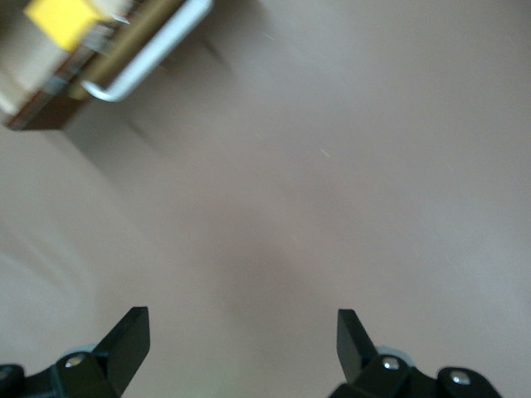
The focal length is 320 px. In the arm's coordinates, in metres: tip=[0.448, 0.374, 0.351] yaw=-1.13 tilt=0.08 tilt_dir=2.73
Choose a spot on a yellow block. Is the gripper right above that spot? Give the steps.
Yellow block: pixel (65, 20)
Spot straight below the gripper: (272, 199)
Offset right in the picture: about -0.196 m
Offset up in the picture: about 0.212 m
Picture right, in the arm's axes = (cos(yaw), sin(yaw)) = (cos(-1.13), sin(-1.13)) = (0.427, -0.904)
Picture up, in the arm's axes = (-sin(yaw), cos(yaw)) = (0.904, 0.427)
Move = offset right * picture right + offset up * picture up = -0.196 * (0.427, -0.904) + 0.212 * (0.904, 0.427) = (0.108, 0.268) m
Target = tip + move = (0.448, 0.374) + (0.108, 0.268) = (0.556, 0.642) m
Length of the move = sqrt(0.108^2 + 0.268^2) = 0.289 m
Lined up (within 0.02 m)? 0.289 >= 0.02, so no
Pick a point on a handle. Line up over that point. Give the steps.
Handle: pixel (163, 46)
Spot straight below the gripper: (272, 199)
Offset right in the picture: about -0.110 m
Offset up in the picture: about 0.193 m
Picture right, in the arm's axes = (cos(yaw), sin(yaw)) = (cos(-1.13), sin(-1.13)) = (0.427, -0.904)
Picture up, in the arm's axes = (-sin(yaw), cos(yaw)) = (0.904, 0.427)
Move = offset right * picture right + offset up * picture up = -0.110 * (0.427, -0.904) + 0.193 * (0.904, 0.427) = (0.128, 0.182) m
Target = tip + move = (0.448, 0.374) + (0.128, 0.182) = (0.576, 0.556) m
Length of the move = sqrt(0.128^2 + 0.182^2) = 0.223 m
Lined up to begin with (within 0.02 m)? 0.223 >= 0.02, so no
